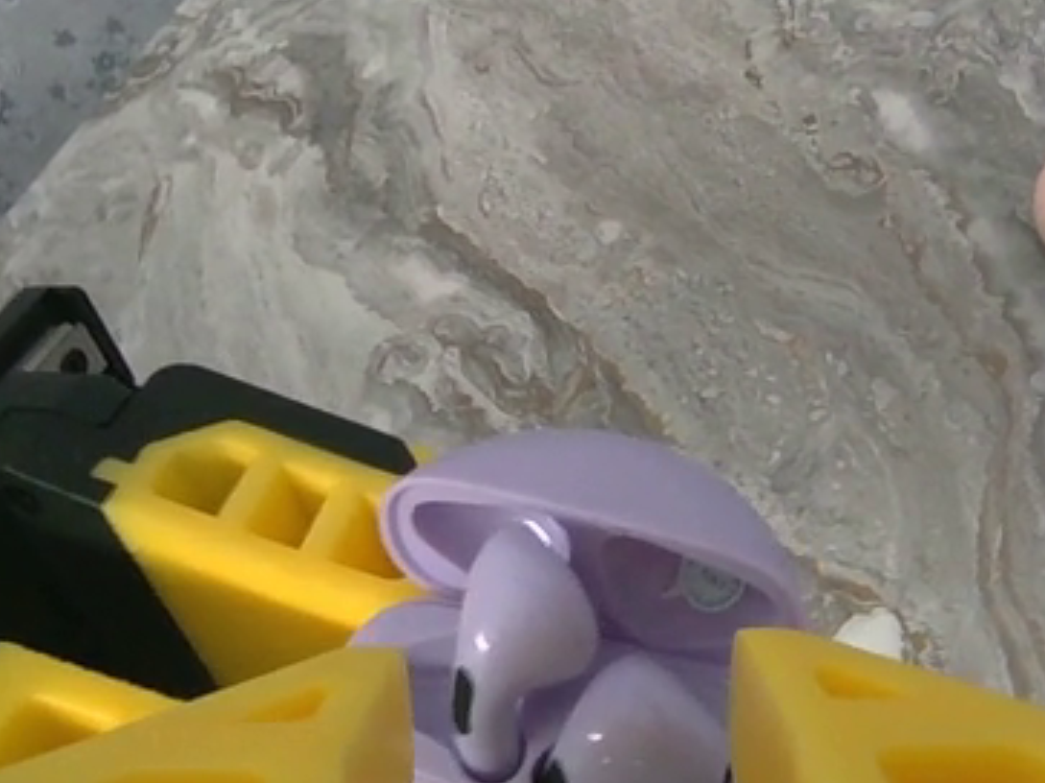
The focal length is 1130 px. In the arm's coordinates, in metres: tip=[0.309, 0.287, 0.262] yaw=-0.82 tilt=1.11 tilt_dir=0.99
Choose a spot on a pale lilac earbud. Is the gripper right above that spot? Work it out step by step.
Pale lilac earbud: at (640, 744)
Spot straight below the gripper: (647, 729)
Offset right in the image ≈ -0.001 m
Offset up in the image ≈ -0.001 m
Image right, in the arm's axes = (cos(yaw), sin(yaw)) = (cos(-0.82), sin(-0.82)) = (0.682, -0.731)
Image up, in the arm's axes = (-sin(yaw), cos(yaw)) = (0.731, 0.682)
Move = offset right × image right + offset up × image up = -0.001 × (0.682, -0.731) + (-0.001) × (0.731, 0.682) = (-0.001, 0.000) m
Target = tip + move = (0.309, 0.287) + (-0.001, 0.000) = (0.308, 0.287) m
Distance to move = √((-0.001)² + 0.000²) = 0.001 m
Lined up (within 0.02 m)? 0.001 < 0.02, so yes
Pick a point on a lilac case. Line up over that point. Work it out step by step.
Lilac case: at (683, 565)
Spot straight below the gripper: (647, 729)
Offset right in the image ≈ 0.004 m
Offset up in the image ≈ 0.016 m
Image right, in the arm's axes = (cos(yaw), sin(yaw)) = (cos(-0.82), sin(-0.82)) = (0.682, -0.731)
Image up, in the arm's axes = (-sin(yaw), cos(yaw)) = (0.731, 0.682)
Move = offset right × image right + offset up × image up = 0.004 × (0.682, -0.731) + 0.016 × (0.731, 0.682) = (0.014, 0.008) m
Target = tip + move = (0.309, 0.287) + (0.014, 0.008) = (0.323, 0.295) m
Distance to move = √(0.014² + 0.008²) = 0.016 m
Lined up already (within 0.02 m)? 0.016 < 0.02, so yes
